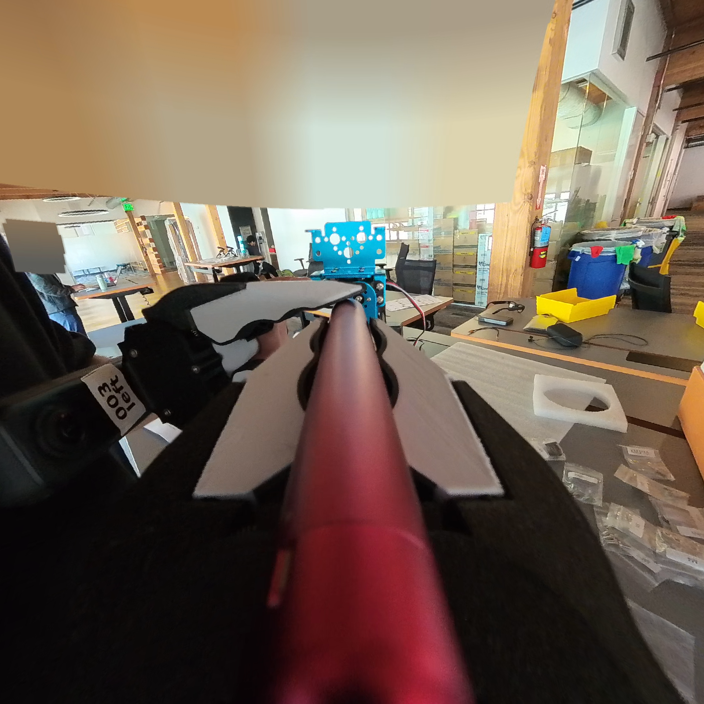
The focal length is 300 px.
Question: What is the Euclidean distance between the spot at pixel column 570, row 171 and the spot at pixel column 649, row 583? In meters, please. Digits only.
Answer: 4.10

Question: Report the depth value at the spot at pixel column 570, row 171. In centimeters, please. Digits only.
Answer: 313

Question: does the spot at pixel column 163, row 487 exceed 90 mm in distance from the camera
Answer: no

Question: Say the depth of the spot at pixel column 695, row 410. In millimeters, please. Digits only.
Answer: 410

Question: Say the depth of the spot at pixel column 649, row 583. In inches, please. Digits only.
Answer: 11

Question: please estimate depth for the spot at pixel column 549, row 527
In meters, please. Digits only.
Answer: 0.06

